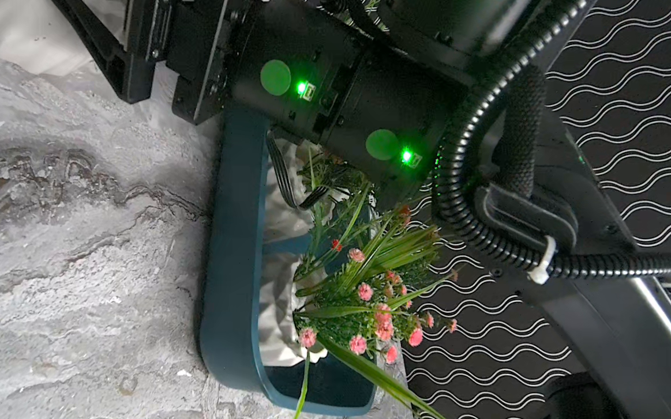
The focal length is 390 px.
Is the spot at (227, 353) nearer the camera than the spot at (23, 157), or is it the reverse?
the spot at (23, 157)
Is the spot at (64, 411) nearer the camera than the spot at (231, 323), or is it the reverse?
the spot at (64, 411)
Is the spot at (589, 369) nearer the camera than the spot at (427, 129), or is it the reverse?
the spot at (427, 129)
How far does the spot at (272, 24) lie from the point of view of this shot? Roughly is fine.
17 cm
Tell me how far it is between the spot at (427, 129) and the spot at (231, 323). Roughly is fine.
19 cm
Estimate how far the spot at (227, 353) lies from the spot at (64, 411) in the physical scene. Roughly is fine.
10 cm
